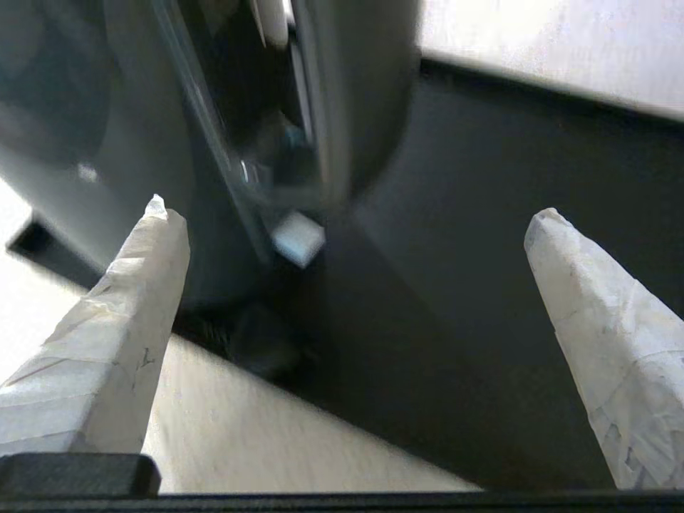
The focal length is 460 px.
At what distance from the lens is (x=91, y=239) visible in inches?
6.55

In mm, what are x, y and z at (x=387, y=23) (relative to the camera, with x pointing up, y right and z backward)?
(53, 10, -104)

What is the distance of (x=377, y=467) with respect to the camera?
0.21 m

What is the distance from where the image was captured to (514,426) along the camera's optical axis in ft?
0.69

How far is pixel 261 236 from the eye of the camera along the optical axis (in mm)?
209

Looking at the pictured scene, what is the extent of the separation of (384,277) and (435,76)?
162 millimetres

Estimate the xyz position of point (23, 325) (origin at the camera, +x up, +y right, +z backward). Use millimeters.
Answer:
(-39, -181, -249)

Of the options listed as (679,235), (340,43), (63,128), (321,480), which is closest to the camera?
(340,43)

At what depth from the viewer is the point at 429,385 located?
8.64 inches

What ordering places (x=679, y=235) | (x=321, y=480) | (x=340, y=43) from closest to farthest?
(x=340, y=43) → (x=321, y=480) → (x=679, y=235)

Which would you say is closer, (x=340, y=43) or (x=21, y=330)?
(x=340, y=43)

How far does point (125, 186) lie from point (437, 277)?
163 millimetres

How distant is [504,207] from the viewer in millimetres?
267

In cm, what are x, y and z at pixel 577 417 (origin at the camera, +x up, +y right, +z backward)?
(-7.3, 10.6, -21.0)

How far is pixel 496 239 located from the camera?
25.6cm

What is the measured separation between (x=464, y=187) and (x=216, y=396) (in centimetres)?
18.2

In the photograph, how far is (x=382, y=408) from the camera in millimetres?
215

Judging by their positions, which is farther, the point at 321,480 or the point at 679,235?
the point at 679,235

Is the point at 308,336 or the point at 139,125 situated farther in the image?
the point at 308,336

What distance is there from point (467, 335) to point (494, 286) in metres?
0.03

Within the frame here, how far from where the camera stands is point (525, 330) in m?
0.23

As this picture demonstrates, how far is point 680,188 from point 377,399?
0.691 feet

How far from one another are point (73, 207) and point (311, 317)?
0.12 m
